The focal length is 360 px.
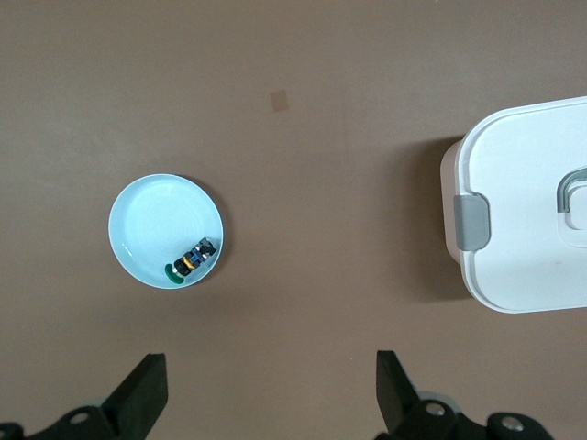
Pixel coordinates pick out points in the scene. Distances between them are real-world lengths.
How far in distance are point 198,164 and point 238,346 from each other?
31.0 centimetres

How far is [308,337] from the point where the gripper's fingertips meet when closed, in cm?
45.1

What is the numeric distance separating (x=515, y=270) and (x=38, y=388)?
0.793 meters

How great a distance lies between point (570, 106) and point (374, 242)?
0.297m

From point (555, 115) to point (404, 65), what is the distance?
0.724 ft

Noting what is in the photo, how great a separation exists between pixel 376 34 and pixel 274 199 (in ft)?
0.941

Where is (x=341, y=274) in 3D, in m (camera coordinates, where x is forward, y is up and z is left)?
(0.577, -0.082, -0.073)

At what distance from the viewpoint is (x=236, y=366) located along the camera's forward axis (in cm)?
61.1

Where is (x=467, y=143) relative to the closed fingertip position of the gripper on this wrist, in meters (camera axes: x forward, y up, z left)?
(0.229, 0.152, -0.200)

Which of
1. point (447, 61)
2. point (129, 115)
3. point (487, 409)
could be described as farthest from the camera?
point (487, 409)

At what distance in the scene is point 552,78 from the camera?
51.4cm

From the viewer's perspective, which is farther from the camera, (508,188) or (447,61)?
(447,61)

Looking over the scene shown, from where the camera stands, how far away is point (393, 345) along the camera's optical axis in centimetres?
59.1

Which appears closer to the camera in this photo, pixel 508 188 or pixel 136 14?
pixel 508 188

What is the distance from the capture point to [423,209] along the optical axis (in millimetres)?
554

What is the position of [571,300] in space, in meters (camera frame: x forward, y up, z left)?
(0.408, -0.088, -0.319)

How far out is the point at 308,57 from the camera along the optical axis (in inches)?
20.75

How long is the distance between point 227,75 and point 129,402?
0.510m

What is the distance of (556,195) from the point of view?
1.283ft

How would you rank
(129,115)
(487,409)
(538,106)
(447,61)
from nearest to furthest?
(538,106)
(447,61)
(129,115)
(487,409)

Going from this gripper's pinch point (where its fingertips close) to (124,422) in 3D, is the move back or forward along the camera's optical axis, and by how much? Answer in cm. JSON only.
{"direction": "back", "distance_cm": 5.0}

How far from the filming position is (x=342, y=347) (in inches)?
23.45

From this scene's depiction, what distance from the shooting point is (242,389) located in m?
0.617

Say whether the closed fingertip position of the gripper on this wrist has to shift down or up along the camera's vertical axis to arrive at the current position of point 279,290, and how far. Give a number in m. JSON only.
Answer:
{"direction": "down", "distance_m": 0.047}

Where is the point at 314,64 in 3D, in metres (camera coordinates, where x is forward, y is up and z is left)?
(0.528, 0.238, -0.026)

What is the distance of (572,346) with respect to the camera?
57.5 cm

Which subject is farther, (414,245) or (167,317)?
(167,317)
